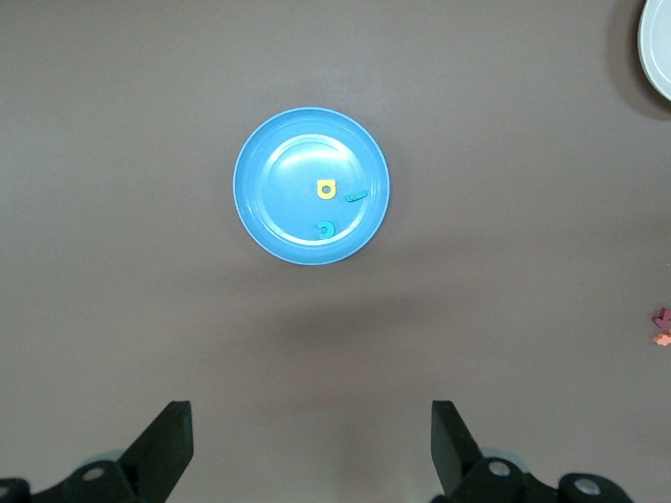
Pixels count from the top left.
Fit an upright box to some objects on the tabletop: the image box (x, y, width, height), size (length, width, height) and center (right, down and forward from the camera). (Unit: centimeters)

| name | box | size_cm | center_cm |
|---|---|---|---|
| blue plate | [233, 108, 157, 157] | [19.4, 19.3, 1.6] | [-3.1, -8.2, 52.9] |

